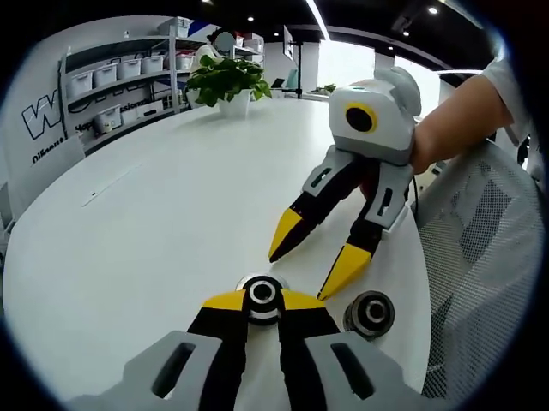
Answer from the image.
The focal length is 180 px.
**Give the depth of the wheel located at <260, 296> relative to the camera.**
12.0 centimetres.

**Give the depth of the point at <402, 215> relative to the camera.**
11.1 centimetres.

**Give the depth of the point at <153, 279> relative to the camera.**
14.3 centimetres.

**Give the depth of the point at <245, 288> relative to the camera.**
12.4 centimetres.

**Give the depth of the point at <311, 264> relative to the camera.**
16.6 centimetres.

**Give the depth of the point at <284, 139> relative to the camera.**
44.8 centimetres.

